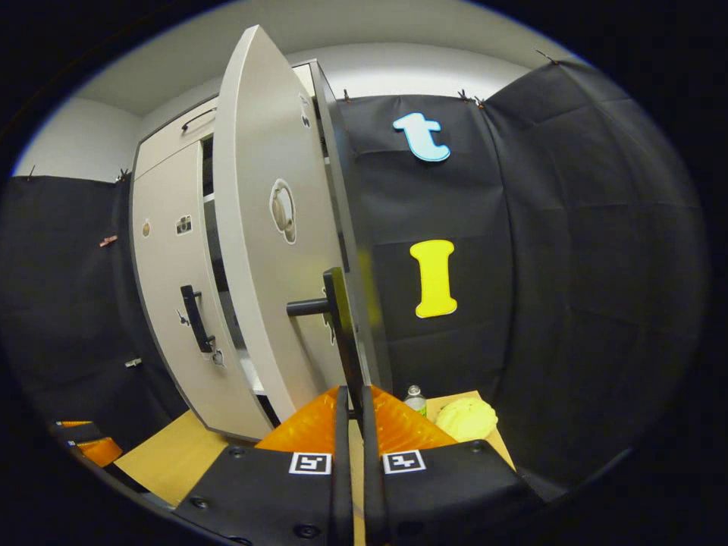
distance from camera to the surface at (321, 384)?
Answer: 6.2 inches
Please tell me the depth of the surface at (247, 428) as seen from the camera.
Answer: 16.8 inches
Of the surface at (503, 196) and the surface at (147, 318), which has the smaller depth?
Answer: The surface at (147, 318)
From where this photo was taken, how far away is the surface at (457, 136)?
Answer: 29.2 inches
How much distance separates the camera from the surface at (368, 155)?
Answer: 27.7 inches
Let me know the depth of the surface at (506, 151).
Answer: 29.2 inches
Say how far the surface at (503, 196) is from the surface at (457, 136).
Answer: 12.5 inches
